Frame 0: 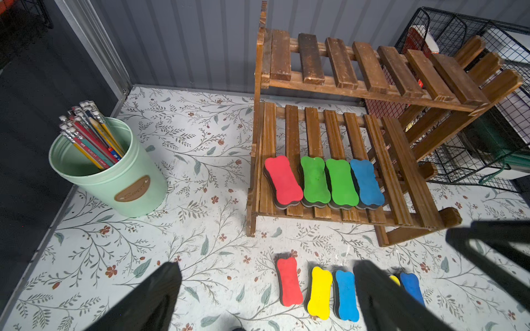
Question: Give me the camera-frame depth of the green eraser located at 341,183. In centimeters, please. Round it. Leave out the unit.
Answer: 27

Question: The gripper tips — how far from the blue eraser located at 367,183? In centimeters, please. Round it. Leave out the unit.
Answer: 23

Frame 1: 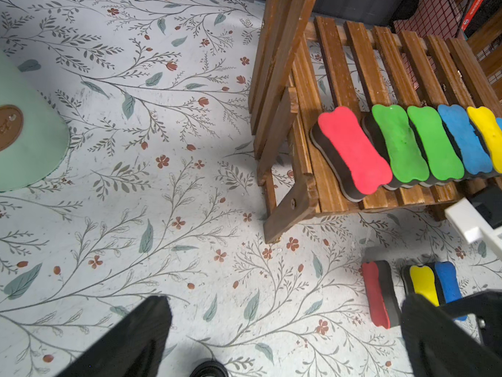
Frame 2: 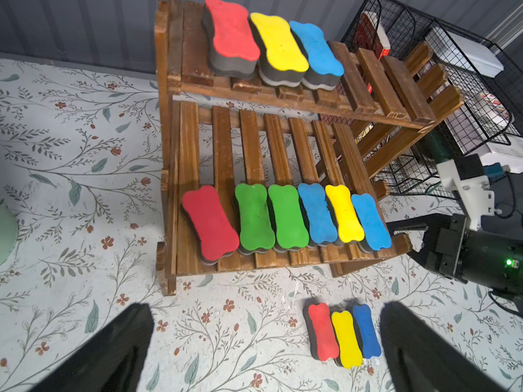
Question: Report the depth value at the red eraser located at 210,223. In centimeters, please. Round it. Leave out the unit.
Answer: 24

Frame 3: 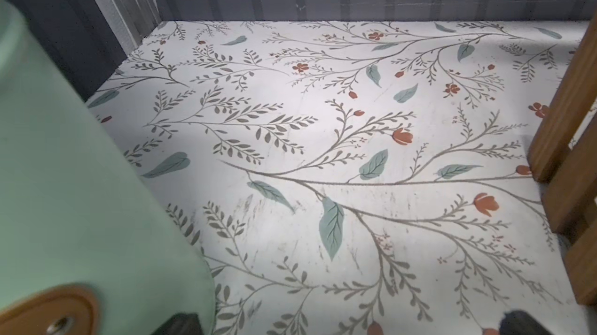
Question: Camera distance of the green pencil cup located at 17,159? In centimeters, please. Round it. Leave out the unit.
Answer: 7

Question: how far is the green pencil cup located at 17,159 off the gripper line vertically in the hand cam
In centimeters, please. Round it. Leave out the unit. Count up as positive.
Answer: 6

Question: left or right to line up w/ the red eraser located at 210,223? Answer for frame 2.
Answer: left

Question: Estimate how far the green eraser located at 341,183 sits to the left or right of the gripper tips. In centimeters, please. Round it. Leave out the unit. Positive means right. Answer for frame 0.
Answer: 11

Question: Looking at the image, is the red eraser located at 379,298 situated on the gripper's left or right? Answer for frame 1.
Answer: right

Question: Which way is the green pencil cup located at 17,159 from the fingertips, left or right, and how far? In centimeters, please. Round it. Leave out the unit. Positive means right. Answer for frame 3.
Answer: -7

